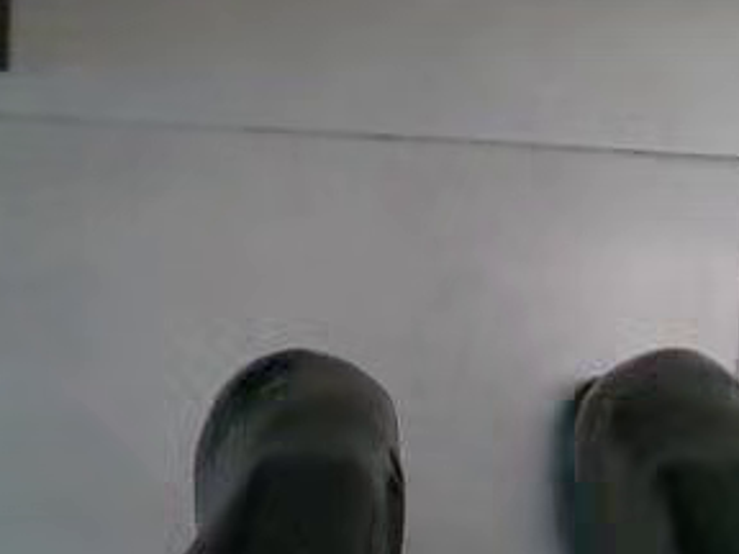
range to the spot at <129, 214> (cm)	63.9
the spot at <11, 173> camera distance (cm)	64.5
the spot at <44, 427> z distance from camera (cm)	64.6
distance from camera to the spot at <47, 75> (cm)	64.3
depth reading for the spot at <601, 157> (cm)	62.5
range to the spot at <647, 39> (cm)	62.7
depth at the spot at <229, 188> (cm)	63.4
